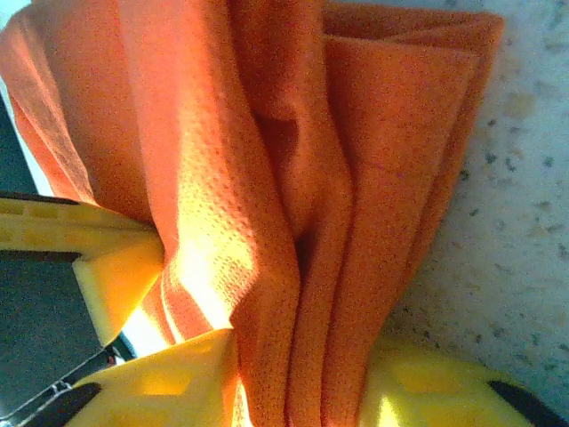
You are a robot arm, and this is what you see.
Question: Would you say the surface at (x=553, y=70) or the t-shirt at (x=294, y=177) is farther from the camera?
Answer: the t-shirt at (x=294, y=177)

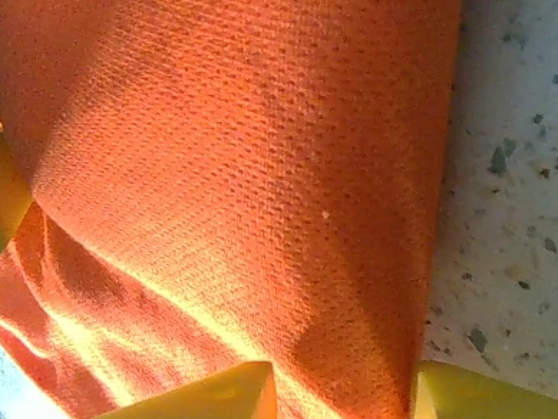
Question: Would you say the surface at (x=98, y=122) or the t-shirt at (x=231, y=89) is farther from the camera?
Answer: the surface at (x=98, y=122)

